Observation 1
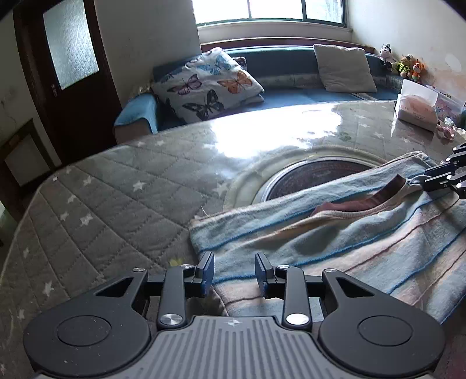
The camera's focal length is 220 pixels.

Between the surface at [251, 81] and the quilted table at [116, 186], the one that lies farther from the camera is the surface at [251, 81].
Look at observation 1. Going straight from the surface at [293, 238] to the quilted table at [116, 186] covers twenty-eight centimetres.
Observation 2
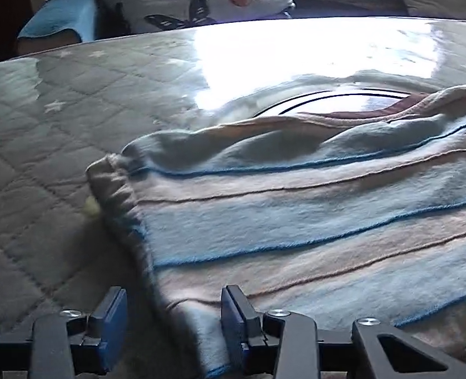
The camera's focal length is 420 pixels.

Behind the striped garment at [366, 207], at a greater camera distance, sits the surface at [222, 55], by twenty-one centimetres.
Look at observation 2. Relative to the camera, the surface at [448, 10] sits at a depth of one hundred sixty-seven centimetres.
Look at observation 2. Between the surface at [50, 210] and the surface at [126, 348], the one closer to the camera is the surface at [126, 348].
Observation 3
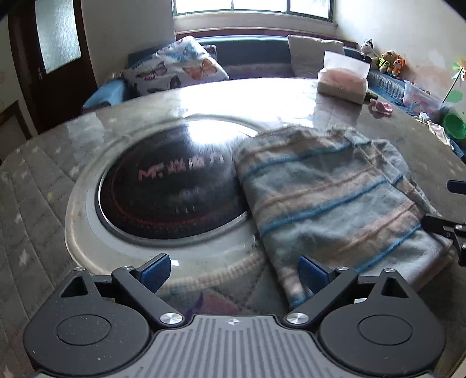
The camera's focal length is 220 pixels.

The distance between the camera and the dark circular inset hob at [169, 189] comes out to twenty-four centimetres.
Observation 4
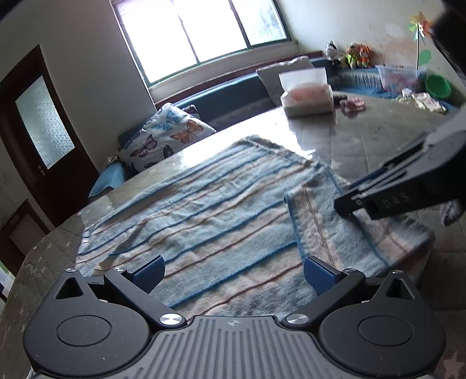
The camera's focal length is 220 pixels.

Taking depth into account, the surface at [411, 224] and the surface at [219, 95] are one hundred eighty-five centimetres apart.
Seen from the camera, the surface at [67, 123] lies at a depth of one hundred forty-five centimetres.
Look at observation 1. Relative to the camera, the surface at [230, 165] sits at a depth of thirty-two centimetres.
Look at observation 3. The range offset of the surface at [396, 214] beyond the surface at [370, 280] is nine centimetres.
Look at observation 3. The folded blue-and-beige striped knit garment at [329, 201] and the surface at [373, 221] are five centimetres apart.
